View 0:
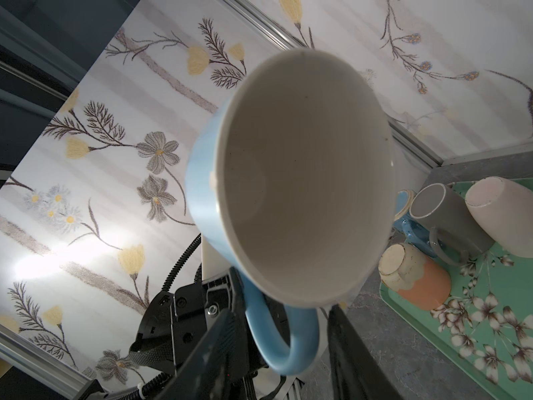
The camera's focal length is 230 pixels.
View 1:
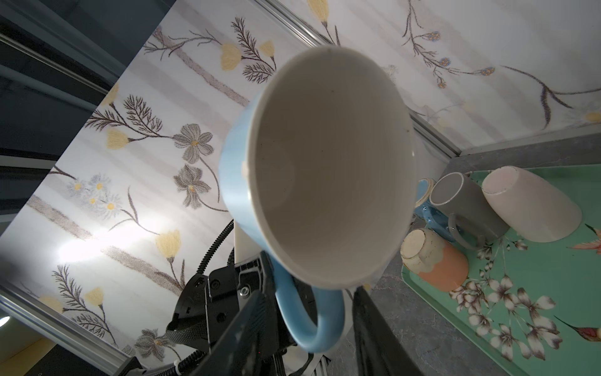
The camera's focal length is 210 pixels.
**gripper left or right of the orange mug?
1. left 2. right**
1. left

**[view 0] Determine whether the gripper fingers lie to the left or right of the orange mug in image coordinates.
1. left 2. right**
1. left

